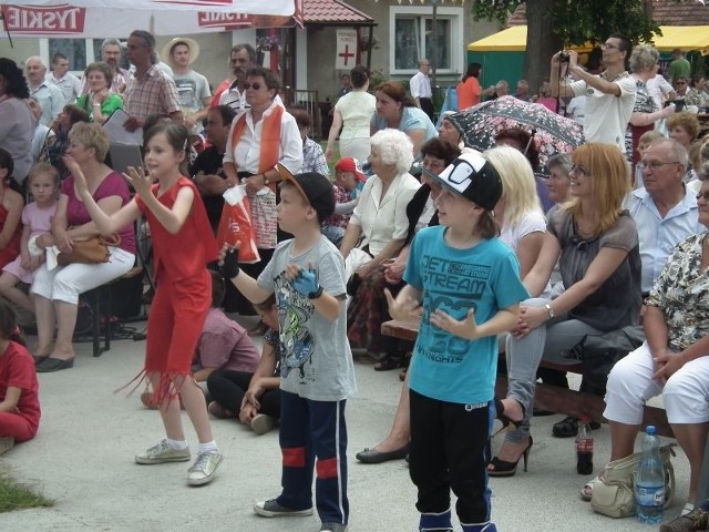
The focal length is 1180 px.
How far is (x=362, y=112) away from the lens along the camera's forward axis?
1395 cm

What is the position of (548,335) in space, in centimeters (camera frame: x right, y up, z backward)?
(96, -34, -583)

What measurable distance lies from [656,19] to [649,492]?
32929 mm

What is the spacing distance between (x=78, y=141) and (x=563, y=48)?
18.0 meters

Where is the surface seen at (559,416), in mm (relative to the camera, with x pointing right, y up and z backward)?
(1182, -863, -6805)

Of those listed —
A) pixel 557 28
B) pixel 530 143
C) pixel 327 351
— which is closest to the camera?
pixel 327 351

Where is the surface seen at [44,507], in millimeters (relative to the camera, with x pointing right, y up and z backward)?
(-1405, -1093, -5371)

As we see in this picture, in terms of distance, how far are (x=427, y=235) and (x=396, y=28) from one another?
32.4 m

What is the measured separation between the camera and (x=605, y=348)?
5.66m

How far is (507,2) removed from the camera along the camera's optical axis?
25500 mm

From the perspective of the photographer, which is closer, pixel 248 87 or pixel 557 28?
pixel 248 87

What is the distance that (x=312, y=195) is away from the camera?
15.9 ft

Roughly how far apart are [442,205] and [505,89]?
72.0 feet

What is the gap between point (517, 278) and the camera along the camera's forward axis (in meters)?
4.41

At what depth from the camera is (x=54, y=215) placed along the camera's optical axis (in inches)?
324

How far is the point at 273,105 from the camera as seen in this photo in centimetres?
877

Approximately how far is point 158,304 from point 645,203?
272 centimetres

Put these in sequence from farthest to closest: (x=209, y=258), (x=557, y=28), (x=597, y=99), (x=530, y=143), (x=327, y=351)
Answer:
(x=557, y=28) > (x=597, y=99) > (x=530, y=143) > (x=209, y=258) > (x=327, y=351)

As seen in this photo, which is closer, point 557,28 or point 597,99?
point 597,99

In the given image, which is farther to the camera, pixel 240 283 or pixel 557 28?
pixel 557 28

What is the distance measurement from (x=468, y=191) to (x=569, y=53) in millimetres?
6513

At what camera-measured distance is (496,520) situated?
514cm

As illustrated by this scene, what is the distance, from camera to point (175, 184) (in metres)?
5.70
